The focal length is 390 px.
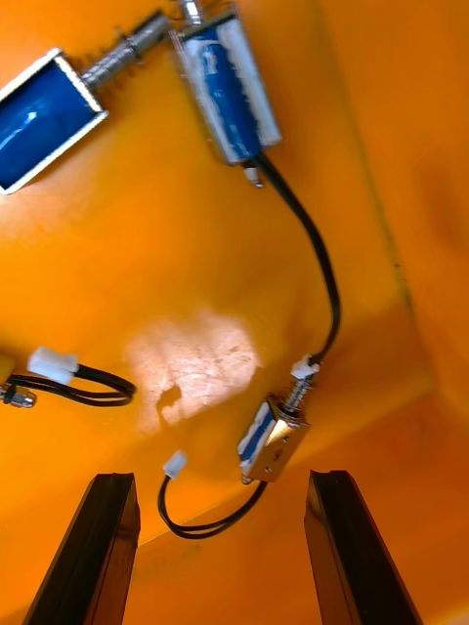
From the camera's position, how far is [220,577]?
0.488 feet

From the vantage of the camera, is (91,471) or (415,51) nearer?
(415,51)

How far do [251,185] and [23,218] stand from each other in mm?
62

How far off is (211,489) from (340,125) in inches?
5.78

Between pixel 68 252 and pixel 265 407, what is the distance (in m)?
0.088

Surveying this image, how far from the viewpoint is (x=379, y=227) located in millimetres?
123

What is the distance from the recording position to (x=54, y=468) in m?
0.142

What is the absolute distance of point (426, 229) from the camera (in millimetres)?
107

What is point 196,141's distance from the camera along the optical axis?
10.1 centimetres

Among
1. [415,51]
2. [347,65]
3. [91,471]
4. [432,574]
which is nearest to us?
[415,51]

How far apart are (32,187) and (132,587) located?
0.540 ft

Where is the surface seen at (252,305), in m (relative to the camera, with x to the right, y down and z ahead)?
(0.009, 0.001, 0.127)

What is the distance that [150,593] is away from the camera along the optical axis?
0.157 m

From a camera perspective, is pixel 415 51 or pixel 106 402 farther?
pixel 106 402

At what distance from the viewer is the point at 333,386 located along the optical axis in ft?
0.493

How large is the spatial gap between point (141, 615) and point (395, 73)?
202 millimetres

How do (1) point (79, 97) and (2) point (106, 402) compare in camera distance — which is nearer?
(1) point (79, 97)

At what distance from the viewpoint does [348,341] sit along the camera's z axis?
0.142 m

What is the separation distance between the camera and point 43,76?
80mm

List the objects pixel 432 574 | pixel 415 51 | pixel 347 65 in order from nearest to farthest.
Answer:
pixel 415 51 < pixel 347 65 < pixel 432 574

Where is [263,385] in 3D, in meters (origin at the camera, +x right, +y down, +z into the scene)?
(0.014, 0.031, 0.143)

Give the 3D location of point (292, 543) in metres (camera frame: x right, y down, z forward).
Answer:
(0.026, 0.092, 0.146)

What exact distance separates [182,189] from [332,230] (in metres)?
0.049
